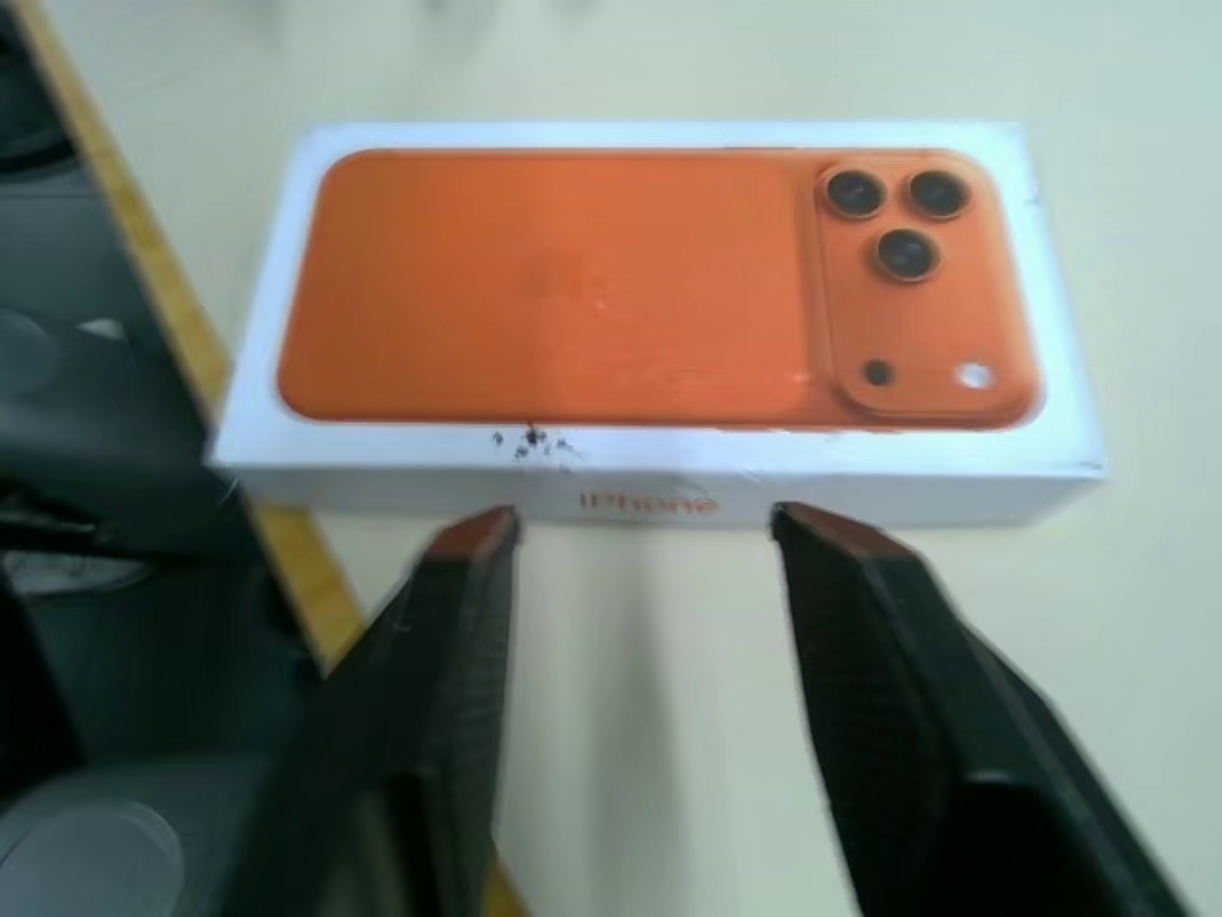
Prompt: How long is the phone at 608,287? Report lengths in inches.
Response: 5.9

